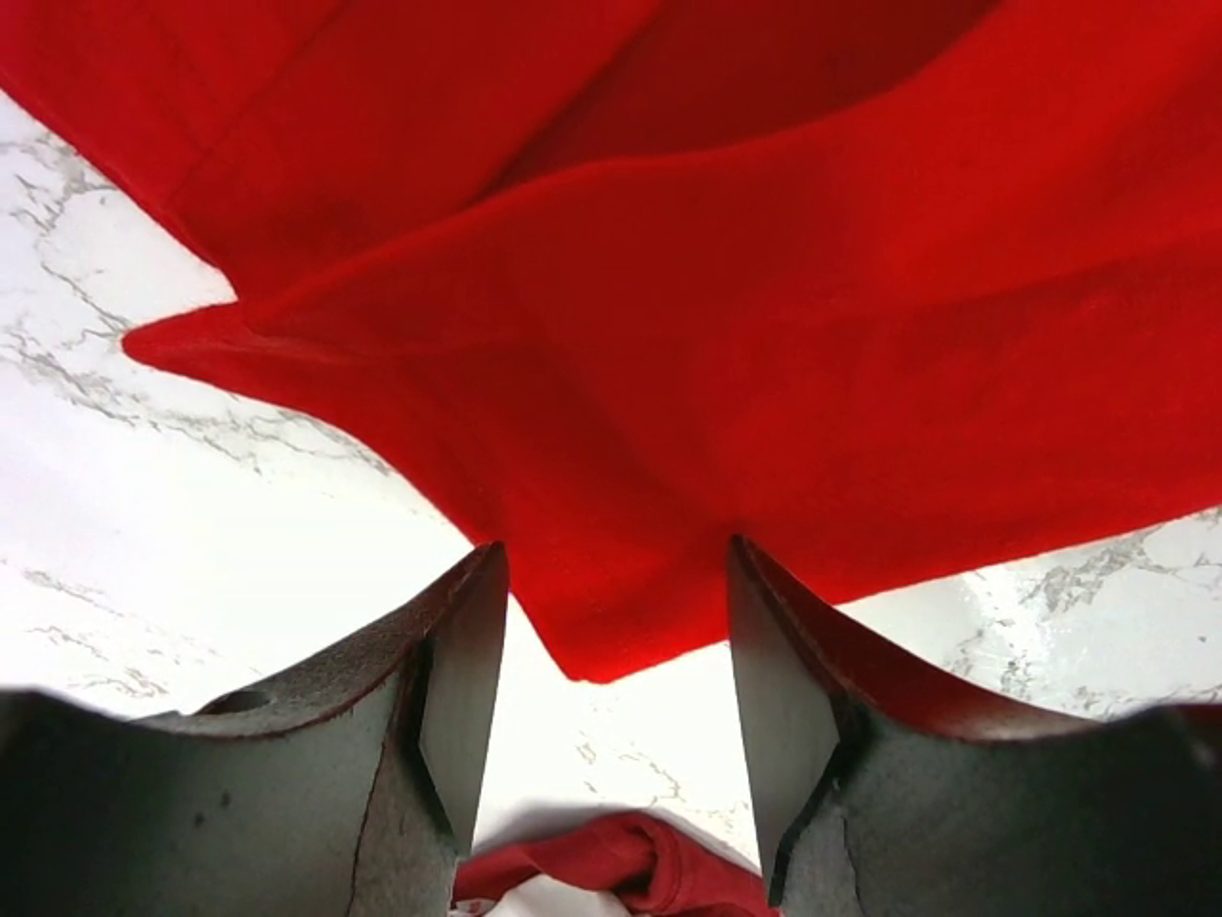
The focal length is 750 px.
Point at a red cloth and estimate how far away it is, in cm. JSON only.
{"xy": [631, 854], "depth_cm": 23.9}
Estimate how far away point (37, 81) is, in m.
0.104
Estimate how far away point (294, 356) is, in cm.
11.4
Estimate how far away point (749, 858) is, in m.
0.258
